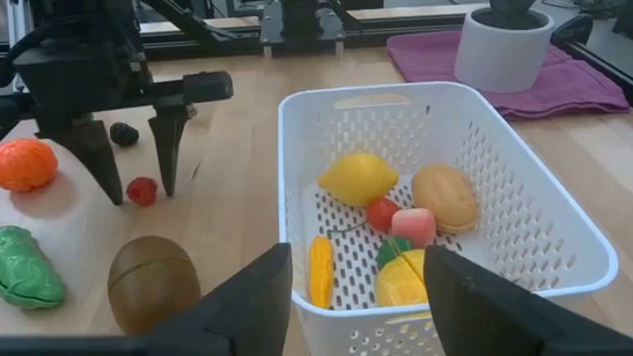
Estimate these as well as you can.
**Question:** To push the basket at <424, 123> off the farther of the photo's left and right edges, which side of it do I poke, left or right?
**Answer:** Right

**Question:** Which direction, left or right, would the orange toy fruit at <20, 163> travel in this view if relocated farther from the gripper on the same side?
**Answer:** Left

